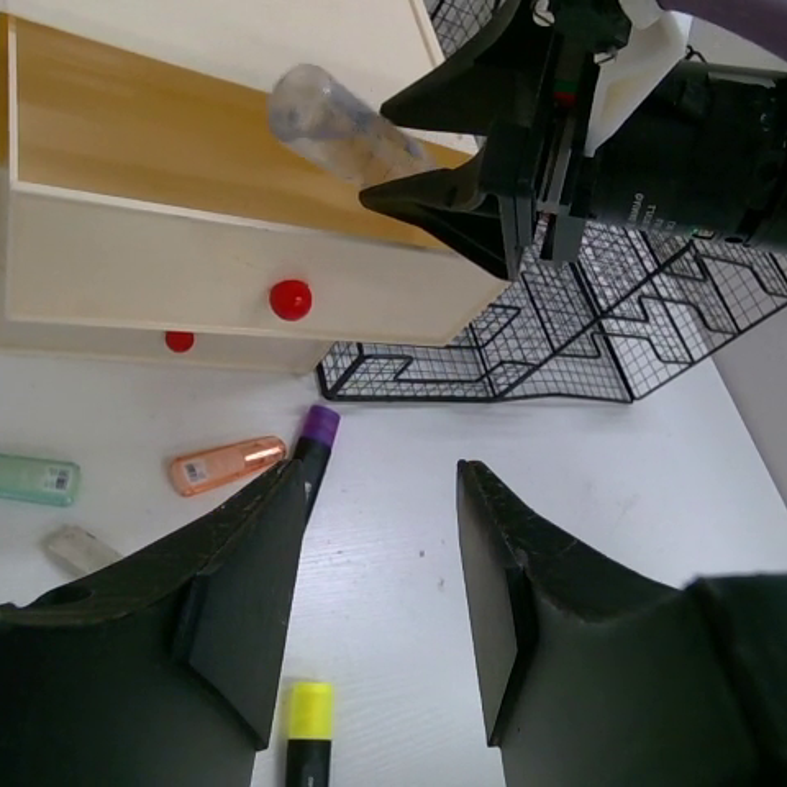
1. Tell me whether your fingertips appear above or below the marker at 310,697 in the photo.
Above
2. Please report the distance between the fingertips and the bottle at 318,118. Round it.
Approx. 17cm
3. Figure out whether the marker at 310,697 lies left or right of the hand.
Left
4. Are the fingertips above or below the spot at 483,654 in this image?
Above
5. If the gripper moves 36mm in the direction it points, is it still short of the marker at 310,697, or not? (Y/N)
N
